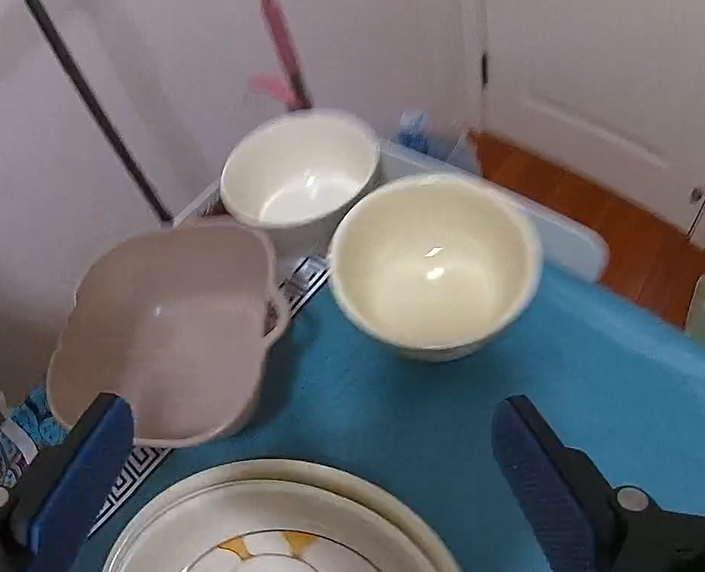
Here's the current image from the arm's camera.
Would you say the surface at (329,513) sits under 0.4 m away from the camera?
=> yep
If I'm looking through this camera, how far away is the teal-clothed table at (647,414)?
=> 0.232 m
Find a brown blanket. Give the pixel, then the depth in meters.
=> I'd need a view that shows the brown blanket, and this one doesn't.
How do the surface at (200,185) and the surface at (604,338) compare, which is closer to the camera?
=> the surface at (604,338)
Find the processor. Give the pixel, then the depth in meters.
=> The camera can't see the processor from here.
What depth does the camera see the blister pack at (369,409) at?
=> This photo doesn't show any blister pack.
